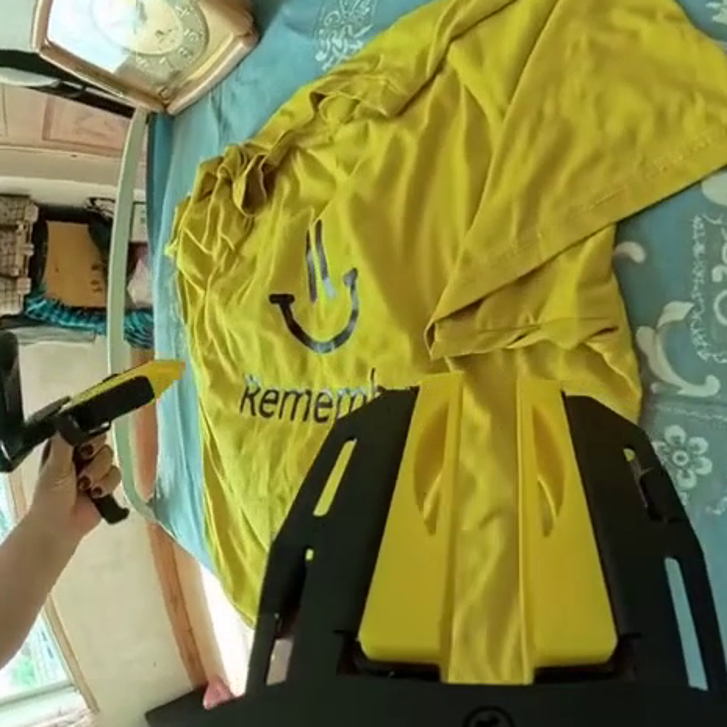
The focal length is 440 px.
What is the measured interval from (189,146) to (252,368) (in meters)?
0.53

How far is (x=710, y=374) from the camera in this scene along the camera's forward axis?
0.19 metres

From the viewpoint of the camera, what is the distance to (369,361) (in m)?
0.39

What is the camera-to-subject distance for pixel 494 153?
282 mm

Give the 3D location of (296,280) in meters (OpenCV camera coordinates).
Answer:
(-0.075, -0.089, 0.478)

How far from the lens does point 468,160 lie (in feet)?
0.99

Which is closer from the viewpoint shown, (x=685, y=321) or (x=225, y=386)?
(x=685, y=321)

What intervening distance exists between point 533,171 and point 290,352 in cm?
32.1

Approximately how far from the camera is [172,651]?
3274 millimetres

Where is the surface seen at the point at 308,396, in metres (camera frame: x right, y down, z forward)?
(-0.059, 0.034, 0.468)

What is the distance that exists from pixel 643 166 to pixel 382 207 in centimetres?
22.4

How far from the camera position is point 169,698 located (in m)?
3.19

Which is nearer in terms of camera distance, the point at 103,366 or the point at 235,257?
the point at 235,257

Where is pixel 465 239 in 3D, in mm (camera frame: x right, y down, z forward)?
(71, -92, 310)

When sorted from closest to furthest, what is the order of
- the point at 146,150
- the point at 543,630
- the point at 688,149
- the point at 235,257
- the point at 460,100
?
the point at 543,630 < the point at 688,149 < the point at 460,100 < the point at 235,257 < the point at 146,150

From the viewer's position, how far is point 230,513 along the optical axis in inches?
26.04

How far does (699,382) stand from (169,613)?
13.648ft

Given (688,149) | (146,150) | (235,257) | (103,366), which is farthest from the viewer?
(103,366)

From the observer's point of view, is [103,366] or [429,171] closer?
[429,171]

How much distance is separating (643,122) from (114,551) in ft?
12.54

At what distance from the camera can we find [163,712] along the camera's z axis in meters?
3.01

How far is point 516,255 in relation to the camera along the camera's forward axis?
27.5 centimetres

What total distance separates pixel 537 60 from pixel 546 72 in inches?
0.55
